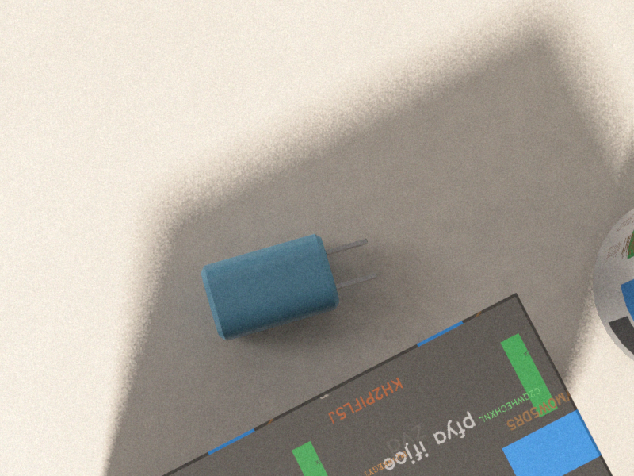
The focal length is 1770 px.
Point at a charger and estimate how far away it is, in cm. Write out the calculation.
Location: (273, 285)
Endpoints: (280, 243), (301, 319)
Span in the image = sqrt((301 - 280)^2 + (319 - 243)^2) = 79 px
Actual span: about 2.7 cm
Depth = focal length * actual span / span in the image = 1770 * 2.7 / 79 = 60.5 cm
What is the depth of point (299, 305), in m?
0.612
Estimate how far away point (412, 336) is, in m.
0.637
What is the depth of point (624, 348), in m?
0.624
